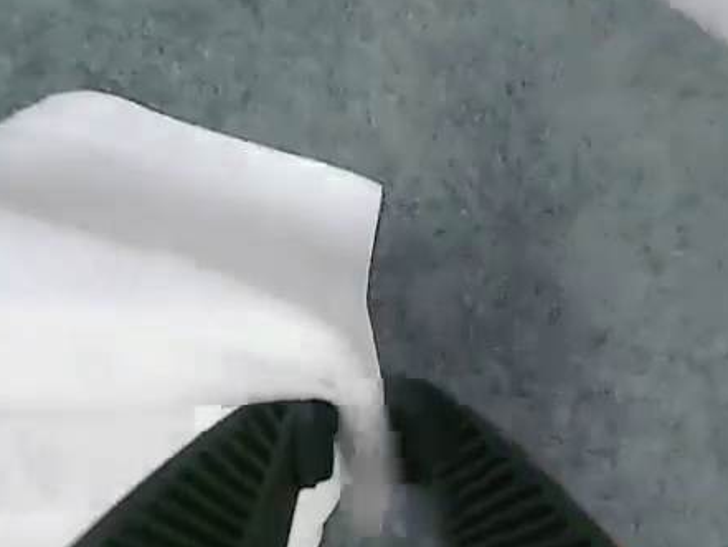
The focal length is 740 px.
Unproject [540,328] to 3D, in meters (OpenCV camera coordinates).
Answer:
(0.062, 0.019, 0.260)

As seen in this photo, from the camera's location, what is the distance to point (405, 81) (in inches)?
10.15

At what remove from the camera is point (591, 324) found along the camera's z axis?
26.8 cm

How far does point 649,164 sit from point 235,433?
0.233m

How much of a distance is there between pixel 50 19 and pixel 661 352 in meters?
0.235

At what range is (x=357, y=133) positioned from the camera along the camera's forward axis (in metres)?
0.248

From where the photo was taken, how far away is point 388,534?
0.228 m

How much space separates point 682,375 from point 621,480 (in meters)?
0.049

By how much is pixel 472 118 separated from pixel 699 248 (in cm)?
10.8

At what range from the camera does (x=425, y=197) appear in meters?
0.253

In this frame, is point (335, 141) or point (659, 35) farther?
point (659, 35)

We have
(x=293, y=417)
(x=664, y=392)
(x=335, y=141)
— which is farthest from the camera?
(x=664, y=392)

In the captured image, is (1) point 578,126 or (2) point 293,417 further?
(1) point 578,126

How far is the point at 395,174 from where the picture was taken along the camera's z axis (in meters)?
0.250

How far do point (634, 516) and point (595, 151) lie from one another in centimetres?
13.5

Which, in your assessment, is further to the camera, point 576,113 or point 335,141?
point 576,113

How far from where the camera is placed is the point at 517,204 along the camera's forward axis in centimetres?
26.6

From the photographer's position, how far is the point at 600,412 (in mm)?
263

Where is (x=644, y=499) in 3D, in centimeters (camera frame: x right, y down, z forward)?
(10.1, 8.1, 26.4)

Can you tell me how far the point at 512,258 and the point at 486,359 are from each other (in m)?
0.038

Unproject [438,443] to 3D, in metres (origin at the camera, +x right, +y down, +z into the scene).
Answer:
(0.011, 0.026, 0.114)

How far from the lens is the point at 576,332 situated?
0.266 meters

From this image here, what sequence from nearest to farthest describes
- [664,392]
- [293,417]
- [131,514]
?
[131,514], [293,417], [664,392]
